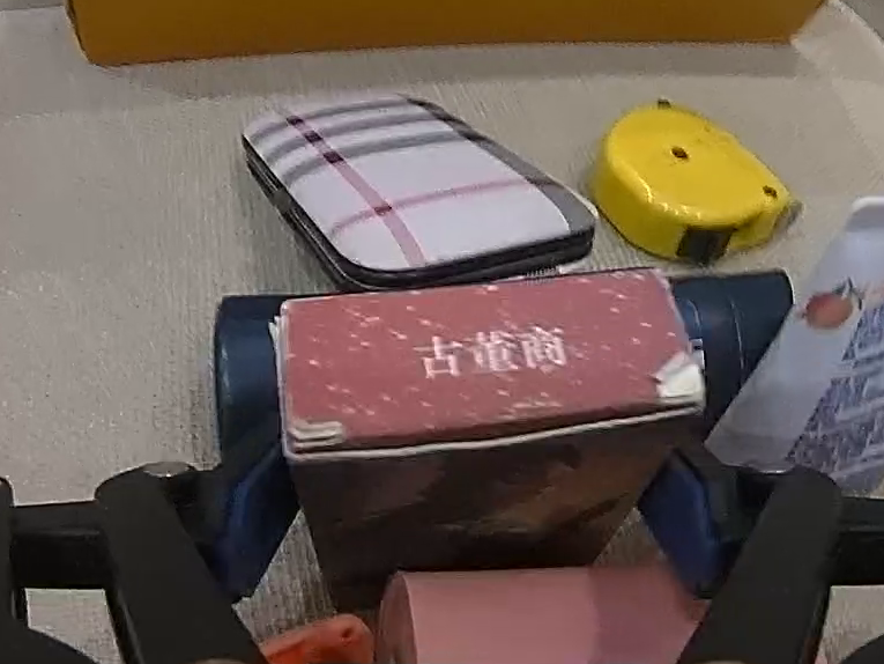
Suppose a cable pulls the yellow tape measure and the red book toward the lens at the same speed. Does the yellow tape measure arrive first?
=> No
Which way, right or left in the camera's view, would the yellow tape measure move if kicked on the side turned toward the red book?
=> Right
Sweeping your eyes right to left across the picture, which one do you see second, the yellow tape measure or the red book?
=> The red book
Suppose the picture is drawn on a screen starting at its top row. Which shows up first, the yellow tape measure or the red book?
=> The yellow tape measure
